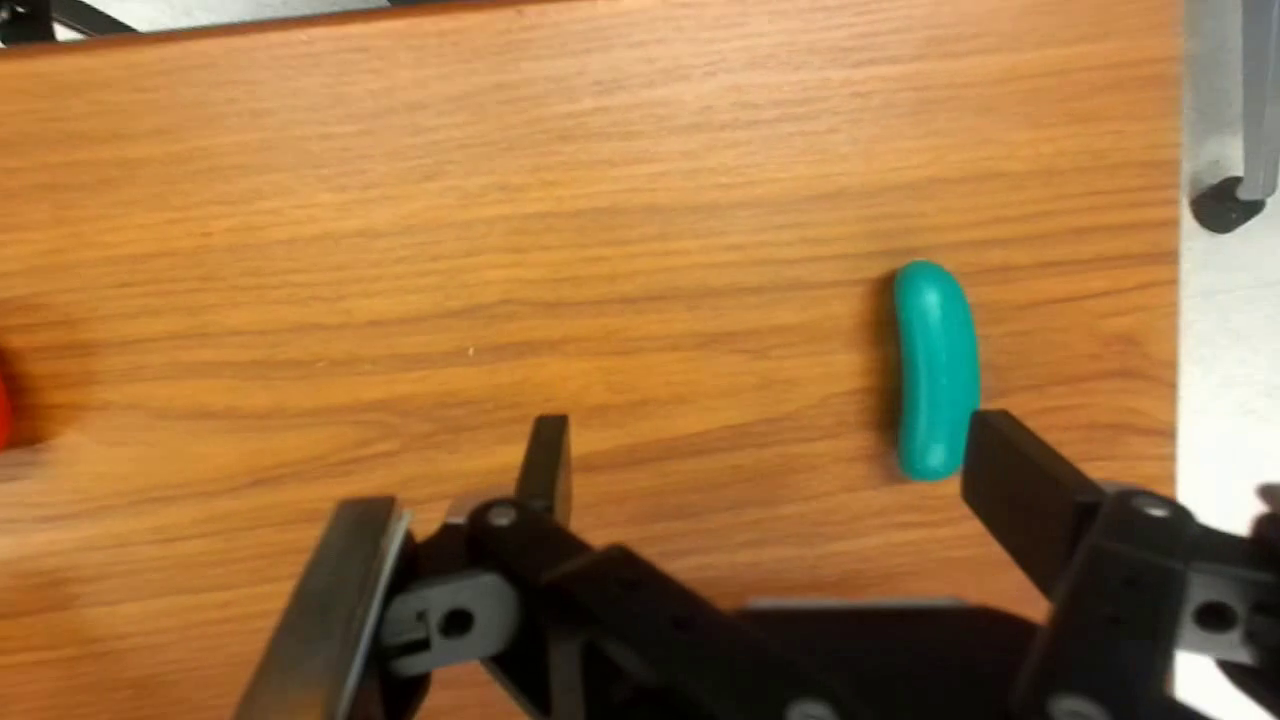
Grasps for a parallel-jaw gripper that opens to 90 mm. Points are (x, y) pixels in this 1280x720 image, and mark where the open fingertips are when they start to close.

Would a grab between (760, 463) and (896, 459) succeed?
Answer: No

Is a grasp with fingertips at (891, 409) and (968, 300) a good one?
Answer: No

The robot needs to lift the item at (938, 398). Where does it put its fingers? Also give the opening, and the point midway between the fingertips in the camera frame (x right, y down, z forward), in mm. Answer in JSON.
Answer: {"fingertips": [[862, 373], [998, 363]], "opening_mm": 46, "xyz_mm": [94, 2, 242]}

